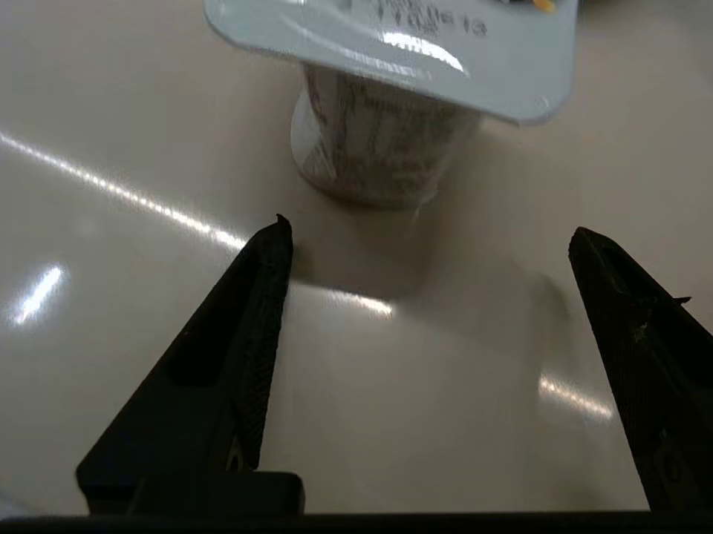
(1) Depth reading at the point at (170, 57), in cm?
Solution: approximately 14.2 centimetres
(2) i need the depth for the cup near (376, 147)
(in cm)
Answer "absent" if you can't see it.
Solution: approximately 10.3 centimetres
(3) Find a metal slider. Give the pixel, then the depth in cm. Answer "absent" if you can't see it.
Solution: absent
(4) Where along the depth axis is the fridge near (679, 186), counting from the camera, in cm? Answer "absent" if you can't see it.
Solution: absent
